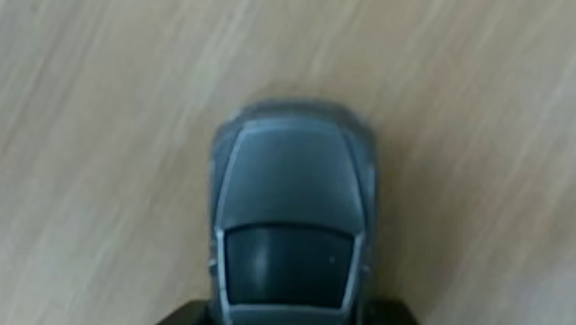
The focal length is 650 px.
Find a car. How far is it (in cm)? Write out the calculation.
Pixel: (288, 295)
Opposite edges: (213, 295), (370, 295)
Size in the image = 370 - 213 = 157 px
Actual size ~ 2.4 cm
Distance from the camera = focal length * actual size / size in the image = 650 * 2.4 / 157 = 9.9 cm
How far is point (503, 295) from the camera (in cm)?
11.9
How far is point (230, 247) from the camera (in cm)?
9.6
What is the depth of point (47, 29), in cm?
11.0
